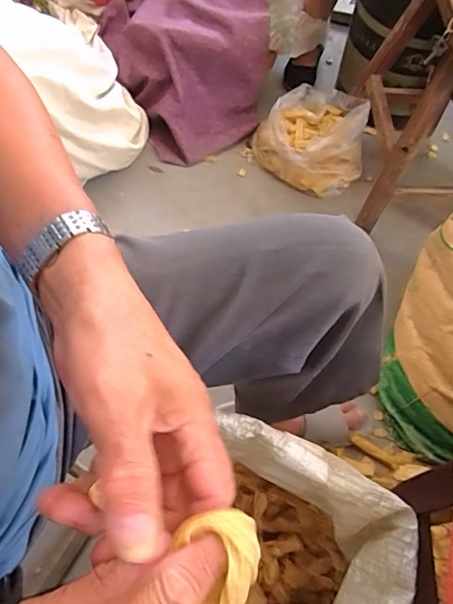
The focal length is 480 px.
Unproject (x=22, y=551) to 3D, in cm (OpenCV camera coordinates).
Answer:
(-15.0, 18.3, 35.1)

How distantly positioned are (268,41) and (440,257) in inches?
26.27

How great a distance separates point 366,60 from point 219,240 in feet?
3.002

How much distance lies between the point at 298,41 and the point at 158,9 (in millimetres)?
357

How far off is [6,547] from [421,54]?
3.816 feet

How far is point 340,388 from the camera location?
66.9cm

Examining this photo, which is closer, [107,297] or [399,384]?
[107,297]

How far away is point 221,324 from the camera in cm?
42.9

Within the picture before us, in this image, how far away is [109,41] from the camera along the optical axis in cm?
127.6

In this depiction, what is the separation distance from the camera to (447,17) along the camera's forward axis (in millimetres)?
800

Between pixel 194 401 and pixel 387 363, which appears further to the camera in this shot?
pixel 387 363

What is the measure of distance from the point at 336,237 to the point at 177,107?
0.828 metres

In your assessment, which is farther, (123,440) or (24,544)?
(24,544)

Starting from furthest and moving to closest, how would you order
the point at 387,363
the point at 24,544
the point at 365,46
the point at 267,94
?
the point at 267,94 > the point at 365,46 > the point at 387,363 > the point at 24,544

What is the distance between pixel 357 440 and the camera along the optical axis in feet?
2.616

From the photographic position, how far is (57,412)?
39.5 centimetres

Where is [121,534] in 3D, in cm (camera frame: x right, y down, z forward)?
(-4.1, 9.0, 18.5)

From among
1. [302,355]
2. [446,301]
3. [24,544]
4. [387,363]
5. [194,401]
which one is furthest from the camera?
[387,363]

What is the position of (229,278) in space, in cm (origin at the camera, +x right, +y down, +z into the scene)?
(0.3, -2.1, 41.7)

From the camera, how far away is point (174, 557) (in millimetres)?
196

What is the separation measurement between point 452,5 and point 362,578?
2.790 feet

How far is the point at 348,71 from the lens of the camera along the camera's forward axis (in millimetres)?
1175

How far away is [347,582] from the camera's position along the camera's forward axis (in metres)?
0.492
